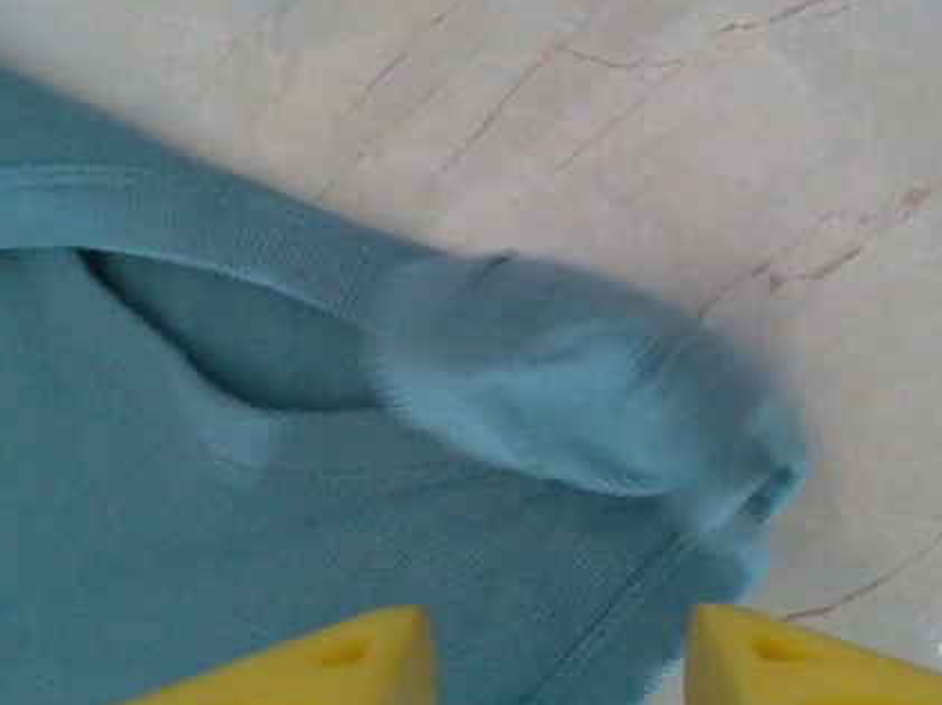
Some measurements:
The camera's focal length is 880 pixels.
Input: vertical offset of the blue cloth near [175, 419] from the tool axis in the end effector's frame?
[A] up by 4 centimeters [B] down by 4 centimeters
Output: B
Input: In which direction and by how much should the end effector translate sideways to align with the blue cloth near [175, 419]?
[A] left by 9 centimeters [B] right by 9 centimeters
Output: A
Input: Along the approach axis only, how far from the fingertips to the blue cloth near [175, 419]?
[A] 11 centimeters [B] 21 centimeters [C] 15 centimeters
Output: A
